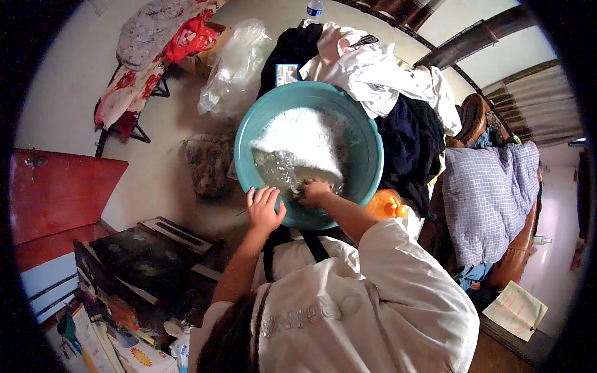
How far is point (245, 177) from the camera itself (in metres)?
0.482

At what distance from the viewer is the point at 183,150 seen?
3.463 ft

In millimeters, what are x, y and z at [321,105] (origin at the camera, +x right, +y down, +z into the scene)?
(66, -284, 559)

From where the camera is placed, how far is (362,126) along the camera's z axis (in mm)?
539

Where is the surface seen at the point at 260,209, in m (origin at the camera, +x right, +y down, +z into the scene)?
(-0.097, 0.035, 0.451)

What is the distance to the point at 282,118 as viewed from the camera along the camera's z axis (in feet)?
1.891

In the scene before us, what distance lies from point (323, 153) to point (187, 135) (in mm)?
1015

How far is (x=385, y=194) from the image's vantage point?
0.506 m

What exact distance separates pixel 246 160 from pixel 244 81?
17.02 inches

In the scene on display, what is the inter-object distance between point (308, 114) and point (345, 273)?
0.506 m

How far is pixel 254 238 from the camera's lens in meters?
0.435

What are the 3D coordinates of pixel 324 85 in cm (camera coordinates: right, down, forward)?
(6.8, -30.5, 47.0)

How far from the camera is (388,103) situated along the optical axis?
1.556 ft

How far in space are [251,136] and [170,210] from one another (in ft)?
3.158

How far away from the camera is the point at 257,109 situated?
47.4 centimetres

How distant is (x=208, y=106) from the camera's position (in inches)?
31.35

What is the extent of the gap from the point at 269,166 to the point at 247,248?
0.839ft
